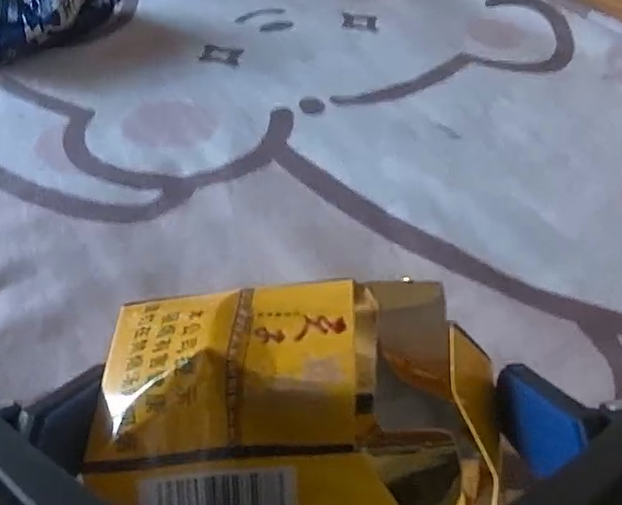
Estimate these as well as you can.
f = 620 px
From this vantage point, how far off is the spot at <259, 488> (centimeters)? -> 9 cm
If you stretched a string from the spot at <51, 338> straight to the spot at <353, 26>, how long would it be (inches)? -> 11 in
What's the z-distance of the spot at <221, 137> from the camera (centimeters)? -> 28 cm
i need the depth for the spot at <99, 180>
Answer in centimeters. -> 25 cm
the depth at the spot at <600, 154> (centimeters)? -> 28 cm
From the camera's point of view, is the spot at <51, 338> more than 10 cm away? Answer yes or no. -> Yes
